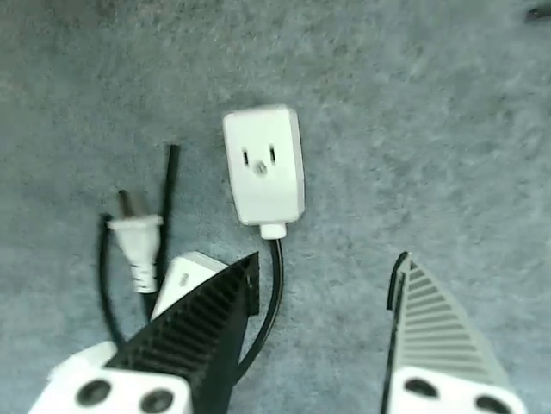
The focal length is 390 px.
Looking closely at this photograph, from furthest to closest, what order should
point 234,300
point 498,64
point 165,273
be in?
point 165,273 → point 498,64 → point 234,300

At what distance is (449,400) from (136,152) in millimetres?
159

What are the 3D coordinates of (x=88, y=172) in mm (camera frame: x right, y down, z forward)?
(-88, -14, 191)

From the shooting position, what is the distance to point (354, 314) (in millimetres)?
166

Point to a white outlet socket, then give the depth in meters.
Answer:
(263, 165), 0.152 meters

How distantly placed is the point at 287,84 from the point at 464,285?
109mm

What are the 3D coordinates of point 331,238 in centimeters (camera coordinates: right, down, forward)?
(2.7, 1.5, 16.6)

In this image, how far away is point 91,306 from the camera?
0.647 feet

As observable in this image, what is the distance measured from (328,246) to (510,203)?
7.2 centimetres

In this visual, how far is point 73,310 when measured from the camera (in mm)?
200

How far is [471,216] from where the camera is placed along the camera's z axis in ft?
0.506

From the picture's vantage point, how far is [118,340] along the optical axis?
7.64 inches

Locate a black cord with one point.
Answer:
(274, 302)

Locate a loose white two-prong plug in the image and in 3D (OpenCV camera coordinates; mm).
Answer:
(139, 248), at (-59, 21, 178)

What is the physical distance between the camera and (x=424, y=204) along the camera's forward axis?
157mm

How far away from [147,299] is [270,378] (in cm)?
6.7

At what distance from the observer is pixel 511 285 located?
0.153 m

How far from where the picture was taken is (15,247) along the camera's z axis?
0.206 meters

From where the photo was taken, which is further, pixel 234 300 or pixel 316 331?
pixel 316 331

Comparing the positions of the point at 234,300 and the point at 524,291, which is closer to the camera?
the point at 234,300
